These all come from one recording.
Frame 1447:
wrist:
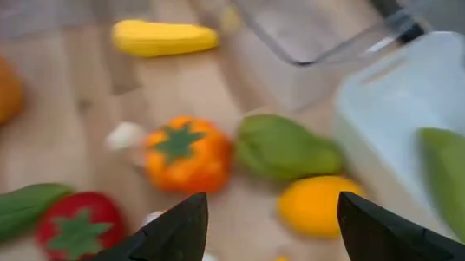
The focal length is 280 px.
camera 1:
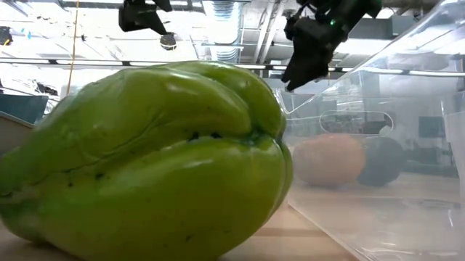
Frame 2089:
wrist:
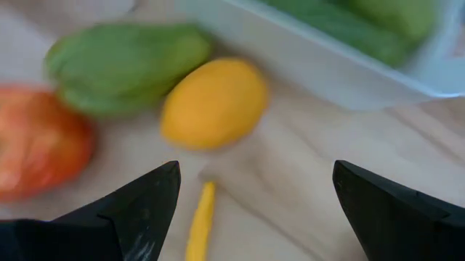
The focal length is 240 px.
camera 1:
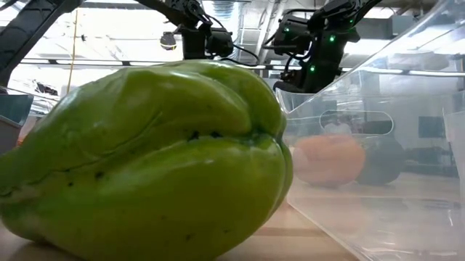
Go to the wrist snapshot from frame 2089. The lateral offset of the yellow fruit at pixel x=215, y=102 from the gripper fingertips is 2.4 cm left.
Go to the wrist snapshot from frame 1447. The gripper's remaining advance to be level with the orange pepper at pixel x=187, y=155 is 13.0 cm.
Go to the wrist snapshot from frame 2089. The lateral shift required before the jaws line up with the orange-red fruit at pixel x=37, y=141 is 12.7 cm left.
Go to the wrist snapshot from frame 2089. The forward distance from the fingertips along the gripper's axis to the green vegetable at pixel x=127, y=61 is 4.7 cm.
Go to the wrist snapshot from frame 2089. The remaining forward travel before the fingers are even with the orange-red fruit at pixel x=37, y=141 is 2.9 cm.
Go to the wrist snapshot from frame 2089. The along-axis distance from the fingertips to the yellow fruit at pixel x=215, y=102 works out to 4.7 cm.
